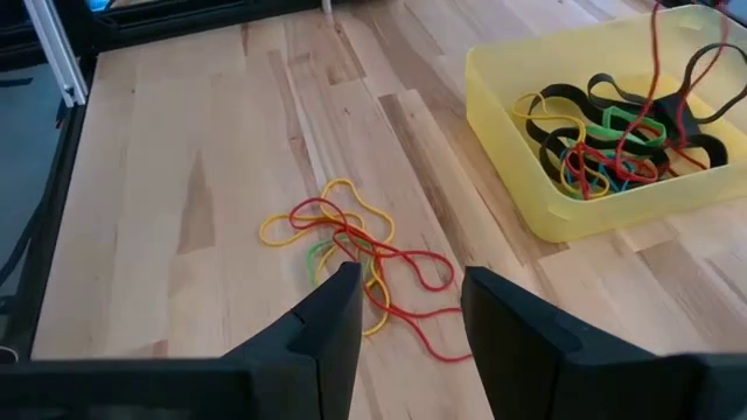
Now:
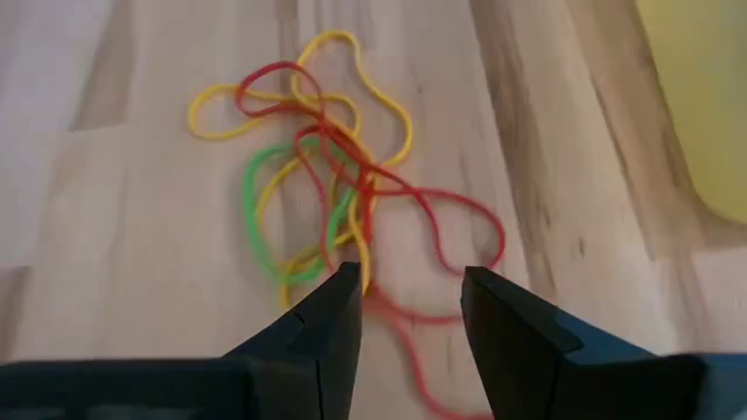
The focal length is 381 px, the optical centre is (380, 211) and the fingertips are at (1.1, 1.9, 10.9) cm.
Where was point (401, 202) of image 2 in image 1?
[396, 260]
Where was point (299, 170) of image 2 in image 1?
[336, 253]
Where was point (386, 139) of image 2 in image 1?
[381, 230]
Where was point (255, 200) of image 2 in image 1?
[313, 273]
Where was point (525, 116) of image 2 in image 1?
[448, 208]
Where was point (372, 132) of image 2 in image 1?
[372, 227]
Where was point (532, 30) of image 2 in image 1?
[441, 167]
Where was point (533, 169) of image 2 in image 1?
[458, 234]
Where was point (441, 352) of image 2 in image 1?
[435, 330]
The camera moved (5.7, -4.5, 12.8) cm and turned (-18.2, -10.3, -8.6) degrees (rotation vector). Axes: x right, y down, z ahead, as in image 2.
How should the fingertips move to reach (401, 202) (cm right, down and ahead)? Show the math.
Same point in image 1: (396, 260)
Lens distortion: small
With the camera's turn undone = (396, 260) rotated by (18.2, 10.3, 8.6) degrees = (468, 145)
Parallax in x = 468 - 401 = 67 px
Pixels from centre = 468 - 380 = 88 px
Depth = (focal length · move right - pixels from centre · move ahead) / parallax = (381 · 5.7 - 88 · 12.8) / 67 = (2171.7 - 1126.4) / 67 = 1045.3 / 67 = 15.6 cm
Right of the camera = (x - centre x) · depth / focal length = (401 - 380) · 15.6 / 381 = 0.9 cm
Down from the camera = (y - centre y) · depth / focal length = (202 - 211) · 15.6 / 381 = -0.4 cm
From the fingertips = (right, down, depth) - fingertips = (0.9, -0.4, 15.6) - (1.1, 1.9, 10.9) = (-0.2, -2.3, 4.7) cm
Between the fingers? no
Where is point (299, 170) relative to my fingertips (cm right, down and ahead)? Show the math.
Same point in image 1: (336, 253)
Lens distortion: small
With the camera's turn undone = (336, 253) rotated by (18.2, 10.3, 8.6) degrees = (408, 129)
Parallax in x = 408 - 299 = 109 px
Pixels from centre = 408 - 380 = 28 px
Depth = (focal length · move right - pixels from centre · move ahead) / parallax = (381 · 5.7 - 28 · 12.8) / 109 = (2171.7 - 358.4) / 109 = 1813.3 / 109 = 16.6 cm
Right of the camera = (x - centre x) · depth / focal length = (299 - 380) · 16.6 / 381 = -3.5 cm
Down from the camera = (y - centre y) · depth / focal length = (170 - 211) · 16.6 / 381 = -1.8 cm
From the fingertips = (right, down, depth) - fingertips = (-3.5, -1.8, 16.6) - (1.1, 1.9, 10.9) = (-4.6, -3.7, 5.7) cm
Between the fingers? no
